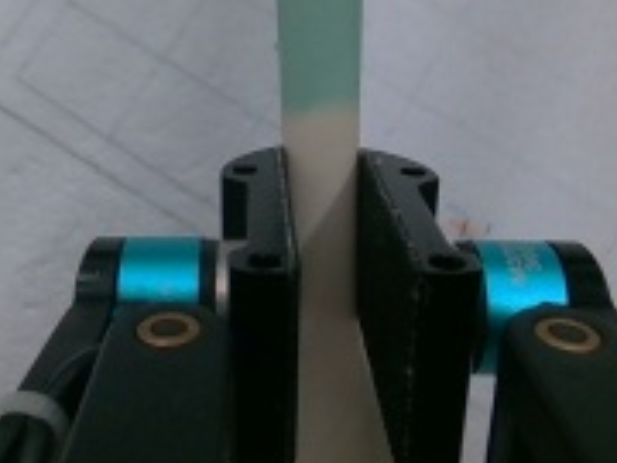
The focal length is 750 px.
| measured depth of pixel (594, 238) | 149 millimetres |
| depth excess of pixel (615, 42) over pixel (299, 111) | 58 millimetres |
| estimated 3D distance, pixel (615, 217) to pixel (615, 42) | 36 millimetres |
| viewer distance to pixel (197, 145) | 148 millimetres |
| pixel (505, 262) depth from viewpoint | 82 millimetres |
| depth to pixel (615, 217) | 149 millimetres |
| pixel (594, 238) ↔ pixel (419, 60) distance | 49 millimetres |
